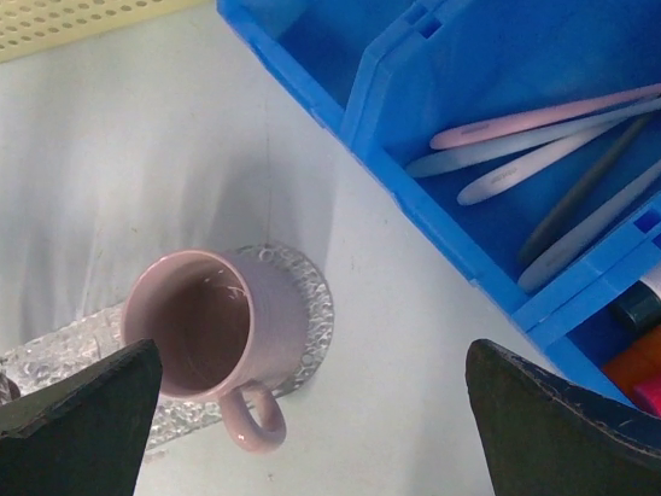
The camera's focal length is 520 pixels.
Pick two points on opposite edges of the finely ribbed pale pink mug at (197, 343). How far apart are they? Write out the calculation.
Real size ≈ 11.8 cm
Edge pixels: (122, 327), (298, 365)
Apparent size = √((298 - 122)² + (365 - 327)²) = 180 px
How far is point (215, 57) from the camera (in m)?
0.429
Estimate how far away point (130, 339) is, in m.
0.317
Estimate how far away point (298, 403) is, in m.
0.373
